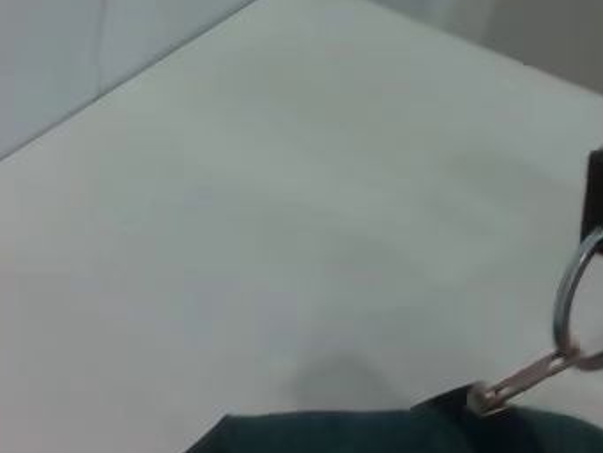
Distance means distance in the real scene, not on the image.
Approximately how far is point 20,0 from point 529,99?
36.8 centimetres

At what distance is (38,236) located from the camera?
0.510 meters

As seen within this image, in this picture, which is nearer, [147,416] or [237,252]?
[147,416]

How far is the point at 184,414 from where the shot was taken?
0.447 m

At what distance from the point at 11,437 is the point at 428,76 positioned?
0.401 metres

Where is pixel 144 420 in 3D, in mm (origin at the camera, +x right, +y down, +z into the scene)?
(-63, 78, 441)

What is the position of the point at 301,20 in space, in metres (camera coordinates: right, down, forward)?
(0.000, -0.144, 0.742)

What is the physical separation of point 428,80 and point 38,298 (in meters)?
0.335

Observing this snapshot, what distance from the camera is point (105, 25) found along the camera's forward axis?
22.61 inches

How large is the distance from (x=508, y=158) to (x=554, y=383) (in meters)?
0.186

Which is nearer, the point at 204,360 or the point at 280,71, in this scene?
the point at 204,360

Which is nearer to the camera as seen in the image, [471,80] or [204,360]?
[204,360]

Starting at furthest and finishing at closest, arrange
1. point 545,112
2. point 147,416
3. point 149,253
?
point 545,112, point 149,253, point 147,416

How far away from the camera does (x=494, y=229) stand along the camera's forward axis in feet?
1.966

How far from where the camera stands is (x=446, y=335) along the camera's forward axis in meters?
0.523

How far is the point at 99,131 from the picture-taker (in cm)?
58.6

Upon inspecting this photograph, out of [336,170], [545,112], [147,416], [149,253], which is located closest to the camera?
[147,416]

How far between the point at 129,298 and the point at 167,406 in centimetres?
6.3

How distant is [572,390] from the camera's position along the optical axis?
1.686 feet

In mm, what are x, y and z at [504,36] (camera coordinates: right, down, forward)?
(294, -275, 1548)

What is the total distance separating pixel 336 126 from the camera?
2.115ft

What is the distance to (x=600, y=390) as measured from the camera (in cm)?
51.9
